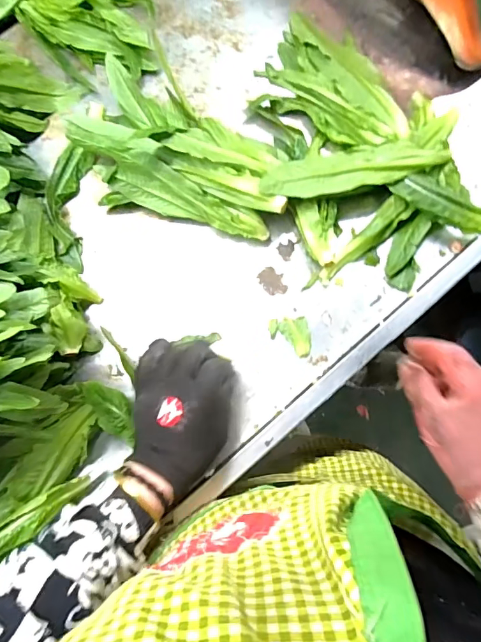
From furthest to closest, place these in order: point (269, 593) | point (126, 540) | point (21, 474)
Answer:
point (21, 474) > point (126, 540) > point (269, 593)

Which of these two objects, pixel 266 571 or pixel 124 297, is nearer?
pixel 266 571

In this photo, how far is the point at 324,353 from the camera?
1.627ft

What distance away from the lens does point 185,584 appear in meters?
0.226

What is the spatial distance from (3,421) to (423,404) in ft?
1.167

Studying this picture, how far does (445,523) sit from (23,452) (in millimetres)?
415

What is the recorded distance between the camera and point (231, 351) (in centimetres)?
49.9

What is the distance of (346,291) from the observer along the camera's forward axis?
510mm

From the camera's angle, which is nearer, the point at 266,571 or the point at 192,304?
the point at 266,571

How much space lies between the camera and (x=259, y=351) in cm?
49.9

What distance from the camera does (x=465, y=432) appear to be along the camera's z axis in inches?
14.32

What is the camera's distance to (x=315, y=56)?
0.545 metres

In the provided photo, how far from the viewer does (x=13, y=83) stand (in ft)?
1.657

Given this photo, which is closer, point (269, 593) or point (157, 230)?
point (269, 593)

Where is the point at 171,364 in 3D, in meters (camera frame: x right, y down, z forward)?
(-0.067, 0.042, 0.441)

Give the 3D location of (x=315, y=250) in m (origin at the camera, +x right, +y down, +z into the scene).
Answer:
(0.082, -0.077, 0.496)

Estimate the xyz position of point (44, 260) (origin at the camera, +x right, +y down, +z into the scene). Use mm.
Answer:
(-201, -62, 468)

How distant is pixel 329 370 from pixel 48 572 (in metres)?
0.310

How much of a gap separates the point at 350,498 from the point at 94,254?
1.272 ft

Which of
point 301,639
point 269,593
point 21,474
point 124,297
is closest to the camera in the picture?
point 301,639

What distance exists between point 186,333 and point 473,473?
0.308 m

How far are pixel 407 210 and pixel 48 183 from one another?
41.0cm

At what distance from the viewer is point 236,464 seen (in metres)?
0.474
